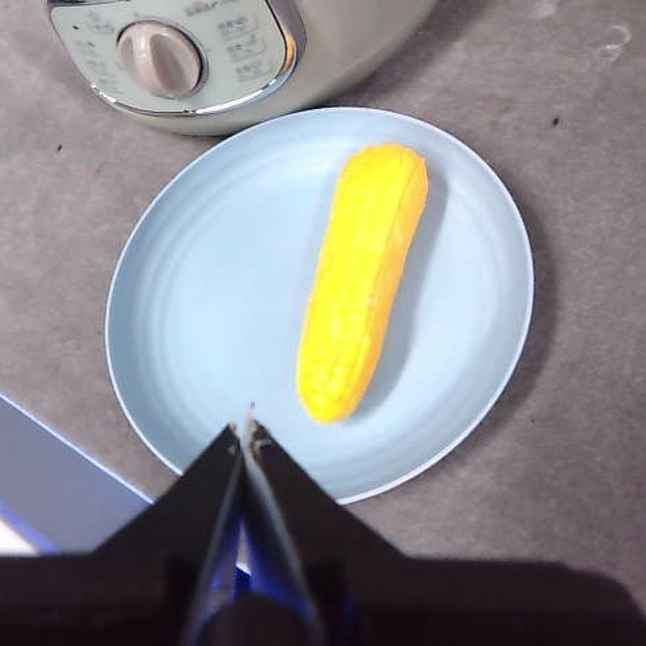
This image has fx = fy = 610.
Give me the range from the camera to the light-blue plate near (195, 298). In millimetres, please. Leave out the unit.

322

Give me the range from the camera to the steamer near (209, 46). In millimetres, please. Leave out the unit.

275

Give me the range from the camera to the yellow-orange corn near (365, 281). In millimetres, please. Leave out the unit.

255

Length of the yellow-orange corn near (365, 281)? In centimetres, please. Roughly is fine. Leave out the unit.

13

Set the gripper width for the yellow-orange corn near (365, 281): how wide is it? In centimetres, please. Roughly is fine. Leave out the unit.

4

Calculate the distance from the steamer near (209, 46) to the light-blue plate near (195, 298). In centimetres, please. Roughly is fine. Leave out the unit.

12

